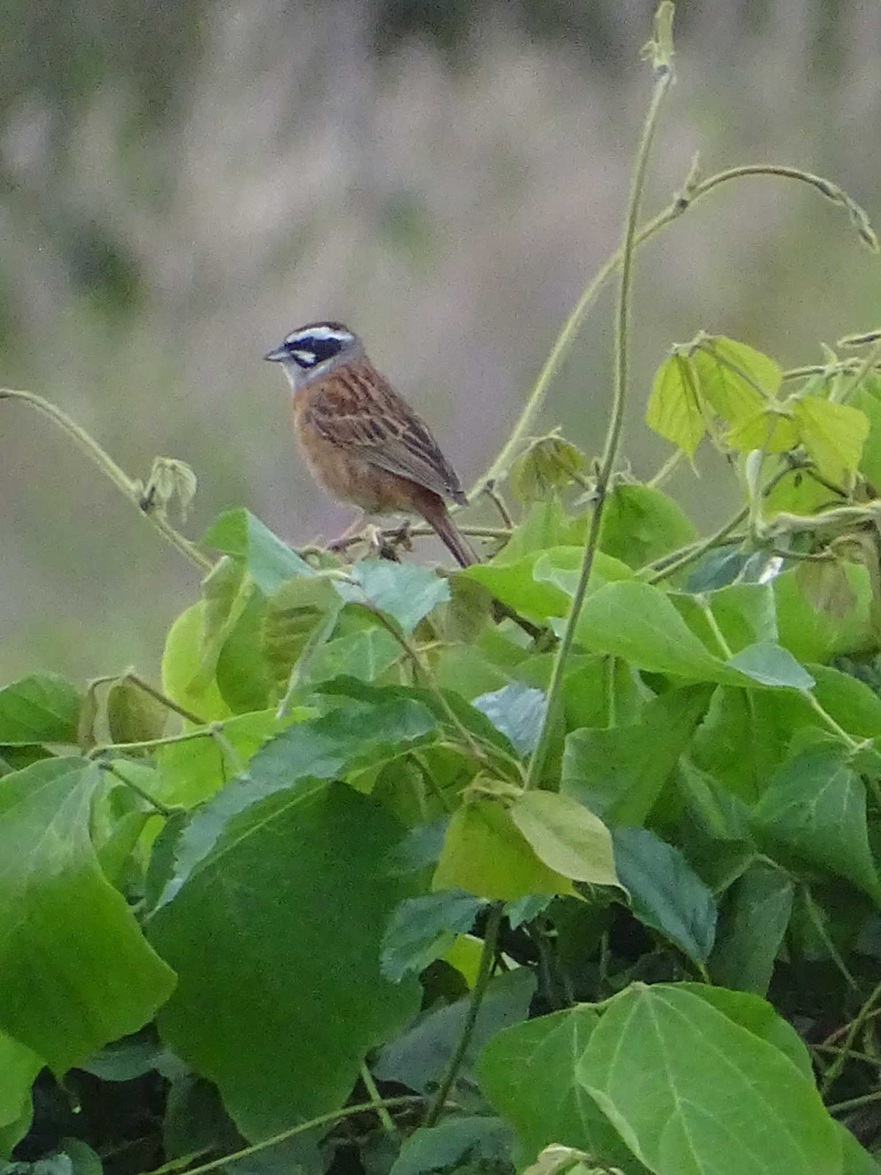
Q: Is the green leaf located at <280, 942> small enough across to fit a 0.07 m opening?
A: No.
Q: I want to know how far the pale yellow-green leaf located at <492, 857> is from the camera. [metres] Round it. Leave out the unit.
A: 0.88
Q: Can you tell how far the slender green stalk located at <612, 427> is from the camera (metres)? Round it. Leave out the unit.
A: 0.90
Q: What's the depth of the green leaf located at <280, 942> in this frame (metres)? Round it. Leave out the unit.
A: 0.93
